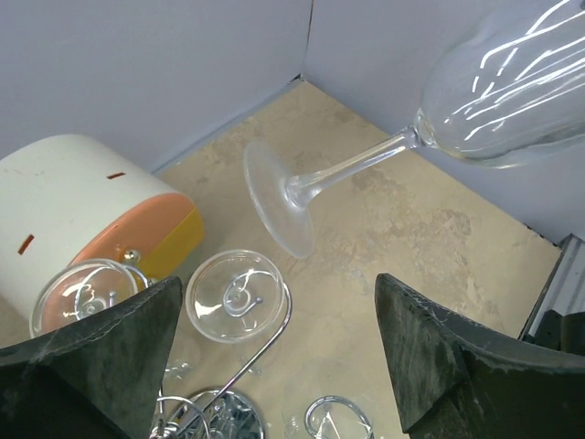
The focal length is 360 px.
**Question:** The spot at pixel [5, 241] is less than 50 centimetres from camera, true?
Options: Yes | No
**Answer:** Yes

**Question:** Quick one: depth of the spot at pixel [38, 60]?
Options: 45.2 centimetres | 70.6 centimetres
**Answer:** 45.2 centimetres

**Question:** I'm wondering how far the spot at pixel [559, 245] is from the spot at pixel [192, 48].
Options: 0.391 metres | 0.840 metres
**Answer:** 0.840 metres

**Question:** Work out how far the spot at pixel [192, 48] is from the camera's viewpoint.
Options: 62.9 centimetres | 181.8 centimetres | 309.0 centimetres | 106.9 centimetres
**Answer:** 62.9 centimetres

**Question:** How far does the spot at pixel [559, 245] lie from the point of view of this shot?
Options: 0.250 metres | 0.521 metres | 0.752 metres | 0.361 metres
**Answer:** 0.752 metres

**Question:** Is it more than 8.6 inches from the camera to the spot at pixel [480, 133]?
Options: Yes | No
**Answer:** No

